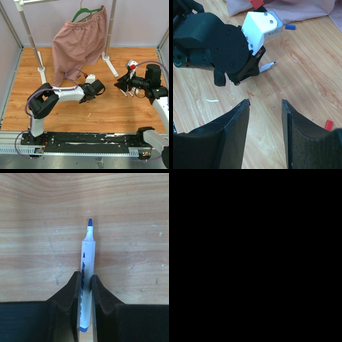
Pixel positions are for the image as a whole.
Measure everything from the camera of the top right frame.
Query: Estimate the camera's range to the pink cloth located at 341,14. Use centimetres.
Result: Somewhere near 42.3 centimetres.
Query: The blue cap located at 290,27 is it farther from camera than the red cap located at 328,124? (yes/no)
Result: yes
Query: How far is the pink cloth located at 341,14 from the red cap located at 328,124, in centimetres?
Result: roughly 32.8 centimetres
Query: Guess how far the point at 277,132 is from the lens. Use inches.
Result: 13.6 inches.
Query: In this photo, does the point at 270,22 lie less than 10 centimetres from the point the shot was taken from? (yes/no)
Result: no
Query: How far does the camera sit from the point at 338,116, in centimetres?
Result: Maybe 33.1 centimetres.
